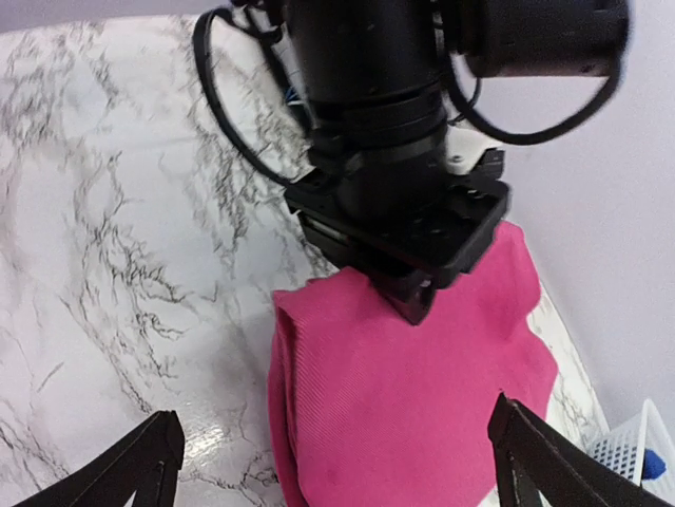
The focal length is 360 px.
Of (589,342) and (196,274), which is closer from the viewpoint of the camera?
(196,274)

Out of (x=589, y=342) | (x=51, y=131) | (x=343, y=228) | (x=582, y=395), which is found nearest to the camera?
(x=343, y=228)

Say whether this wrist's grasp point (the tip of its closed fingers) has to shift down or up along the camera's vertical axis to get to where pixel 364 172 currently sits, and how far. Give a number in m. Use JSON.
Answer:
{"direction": "up", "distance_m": 0.082}

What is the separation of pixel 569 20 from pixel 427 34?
1.98 inches

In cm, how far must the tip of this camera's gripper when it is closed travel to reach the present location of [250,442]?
16.1

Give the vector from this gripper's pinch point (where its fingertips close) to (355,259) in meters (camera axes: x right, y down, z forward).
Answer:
(0.012, -0.048, 0.080)

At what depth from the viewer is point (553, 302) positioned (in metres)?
0.49

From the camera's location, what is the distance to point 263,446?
22.5 centimetres

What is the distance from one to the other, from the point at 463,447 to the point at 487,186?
0.21 m

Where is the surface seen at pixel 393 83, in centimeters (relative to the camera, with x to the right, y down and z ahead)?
(2.2, -5.6, 11.3)

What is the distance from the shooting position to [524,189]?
1.651ft

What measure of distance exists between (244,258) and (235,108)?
0.597ft

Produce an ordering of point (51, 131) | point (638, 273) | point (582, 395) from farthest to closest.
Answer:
point (582, 395)
point (638, 273)
point (51, 131)

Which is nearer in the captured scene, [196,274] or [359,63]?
[359,63]

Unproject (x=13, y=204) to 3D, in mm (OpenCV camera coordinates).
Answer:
(-249, -37, 210)

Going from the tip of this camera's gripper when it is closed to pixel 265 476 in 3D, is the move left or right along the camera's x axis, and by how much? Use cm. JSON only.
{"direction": "left", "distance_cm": 4.5}

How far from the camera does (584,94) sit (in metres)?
0.39

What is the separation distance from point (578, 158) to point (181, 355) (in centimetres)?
53.8

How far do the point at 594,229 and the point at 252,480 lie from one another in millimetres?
523

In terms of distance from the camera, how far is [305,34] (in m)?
0.11

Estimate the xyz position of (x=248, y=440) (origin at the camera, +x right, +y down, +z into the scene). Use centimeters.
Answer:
(-5.5, 13.0, 22.2)

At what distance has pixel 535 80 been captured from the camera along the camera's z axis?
438 millimetres

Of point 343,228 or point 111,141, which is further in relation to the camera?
point 111,141

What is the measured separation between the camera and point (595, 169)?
40.8cm

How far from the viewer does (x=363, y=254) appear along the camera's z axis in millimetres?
169

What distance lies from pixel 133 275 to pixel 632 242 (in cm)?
58.9

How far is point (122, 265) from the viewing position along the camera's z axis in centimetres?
23.8
